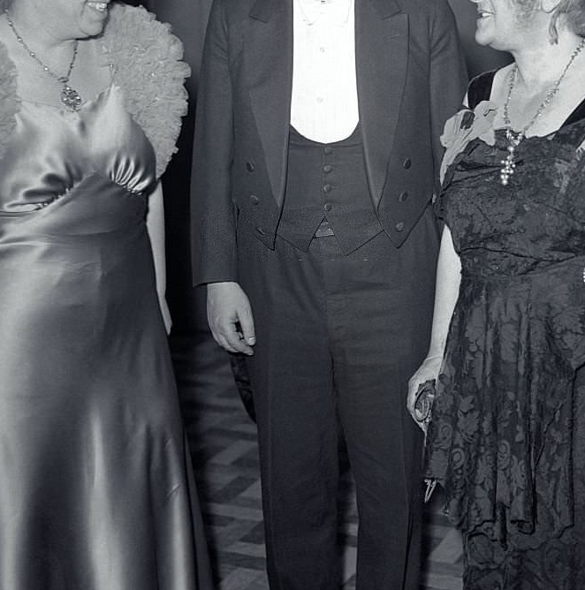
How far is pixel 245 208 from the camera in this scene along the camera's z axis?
7.79ft

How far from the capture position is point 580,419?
2.13 meters

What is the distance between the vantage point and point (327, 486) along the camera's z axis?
2.53 metres

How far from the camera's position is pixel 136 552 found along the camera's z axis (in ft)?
7.71

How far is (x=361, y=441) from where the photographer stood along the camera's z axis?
8.09 ft

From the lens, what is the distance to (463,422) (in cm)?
221

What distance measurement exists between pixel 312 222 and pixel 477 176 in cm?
37

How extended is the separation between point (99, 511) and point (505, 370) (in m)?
0.84

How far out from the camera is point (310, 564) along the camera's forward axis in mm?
2550

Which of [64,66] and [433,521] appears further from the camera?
[433,521]

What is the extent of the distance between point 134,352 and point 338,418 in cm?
50

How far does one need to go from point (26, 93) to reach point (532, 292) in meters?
0.98

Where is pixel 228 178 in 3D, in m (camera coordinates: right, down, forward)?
(-0.13, -0.24, 2.39)

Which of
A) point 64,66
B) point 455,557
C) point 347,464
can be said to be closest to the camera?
point 64,66

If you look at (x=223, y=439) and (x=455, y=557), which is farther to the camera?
(x=223, y=439)

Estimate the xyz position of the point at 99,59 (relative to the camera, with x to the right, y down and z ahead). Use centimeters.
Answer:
(-38, -46, 225)

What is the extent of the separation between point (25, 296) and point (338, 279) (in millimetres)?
616

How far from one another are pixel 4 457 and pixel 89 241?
17.1 inches

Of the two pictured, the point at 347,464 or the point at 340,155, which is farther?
the point at 347,464

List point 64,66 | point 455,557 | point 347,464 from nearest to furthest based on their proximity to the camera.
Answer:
1. point 64,66
2. point 455,557
3. point 347,464

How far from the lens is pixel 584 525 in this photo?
2.16 meters

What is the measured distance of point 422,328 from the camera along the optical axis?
2413 mm

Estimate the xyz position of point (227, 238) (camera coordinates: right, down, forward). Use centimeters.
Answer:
(-13, -12, 240)
